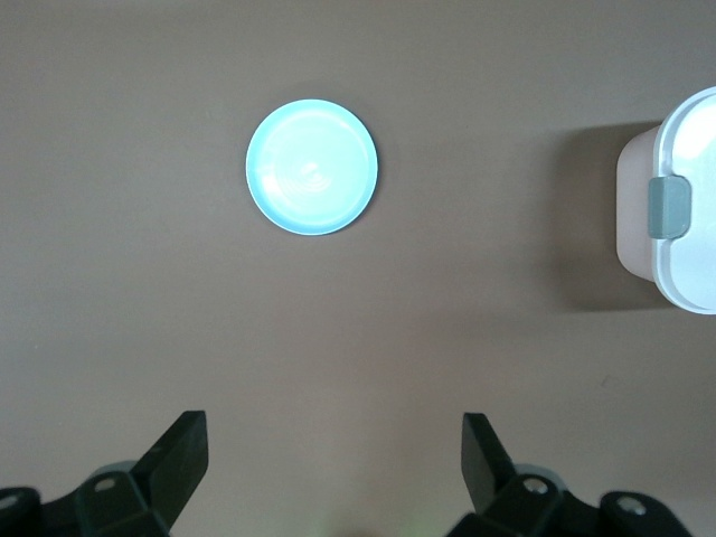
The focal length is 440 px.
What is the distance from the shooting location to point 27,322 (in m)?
0.68

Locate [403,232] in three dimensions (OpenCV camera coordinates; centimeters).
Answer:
(6.0, -5.9, 62.5)

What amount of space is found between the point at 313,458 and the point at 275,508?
111 mm

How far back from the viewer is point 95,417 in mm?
693

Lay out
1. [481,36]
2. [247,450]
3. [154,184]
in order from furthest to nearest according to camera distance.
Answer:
[247,450]
[154,184]
[481,36]

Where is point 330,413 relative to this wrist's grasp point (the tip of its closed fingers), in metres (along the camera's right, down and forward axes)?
(-0.038, 0.154, 0.504)

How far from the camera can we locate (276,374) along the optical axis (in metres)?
0.67

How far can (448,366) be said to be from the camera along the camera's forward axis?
64.8cm

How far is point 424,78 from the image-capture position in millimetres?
594

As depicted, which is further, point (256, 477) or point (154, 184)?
point (256, 477)

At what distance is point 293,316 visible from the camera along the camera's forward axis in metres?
0.65

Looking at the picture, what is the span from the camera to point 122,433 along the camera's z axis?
694mm

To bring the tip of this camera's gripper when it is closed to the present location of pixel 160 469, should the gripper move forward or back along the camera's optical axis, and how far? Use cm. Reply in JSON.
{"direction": "back", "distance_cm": 4.9}

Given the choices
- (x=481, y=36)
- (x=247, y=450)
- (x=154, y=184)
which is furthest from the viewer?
(x=247, y=450)

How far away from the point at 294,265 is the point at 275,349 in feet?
0.43

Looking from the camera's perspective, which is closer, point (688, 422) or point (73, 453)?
point (688, 422)

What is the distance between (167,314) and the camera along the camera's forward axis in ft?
2.17

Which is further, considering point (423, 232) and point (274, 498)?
point (274, 498)

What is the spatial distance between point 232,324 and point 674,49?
0.72 m

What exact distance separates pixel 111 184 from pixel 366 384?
485mm

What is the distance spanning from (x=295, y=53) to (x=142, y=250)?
0.36 m

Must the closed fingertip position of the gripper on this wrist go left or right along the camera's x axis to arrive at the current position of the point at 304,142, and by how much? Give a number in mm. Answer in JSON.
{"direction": "left", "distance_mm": 69}

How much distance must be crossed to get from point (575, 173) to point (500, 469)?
58.2cm

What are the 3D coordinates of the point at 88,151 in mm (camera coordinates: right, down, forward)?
(-403, -180, 635)

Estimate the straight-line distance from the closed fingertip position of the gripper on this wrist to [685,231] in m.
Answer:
0.47

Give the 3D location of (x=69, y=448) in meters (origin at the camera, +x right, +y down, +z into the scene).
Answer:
(-0.478, 0.286, 0.703)

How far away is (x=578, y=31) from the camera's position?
1.885ft
